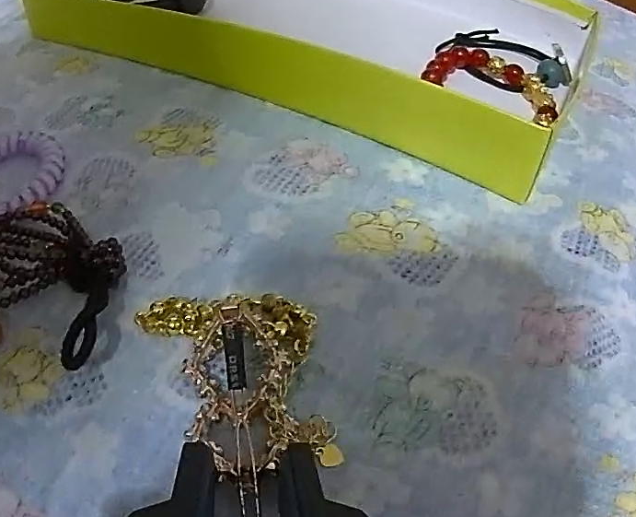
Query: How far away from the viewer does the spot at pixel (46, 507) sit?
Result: Approximately 11.3 cm.
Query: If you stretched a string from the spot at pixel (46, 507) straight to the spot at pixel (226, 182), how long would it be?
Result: Approximately 11.9 cm.
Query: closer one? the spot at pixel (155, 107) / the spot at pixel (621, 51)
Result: The spot at pixel (155, 107).
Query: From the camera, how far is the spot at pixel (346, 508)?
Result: Approximately 9.2 cm.
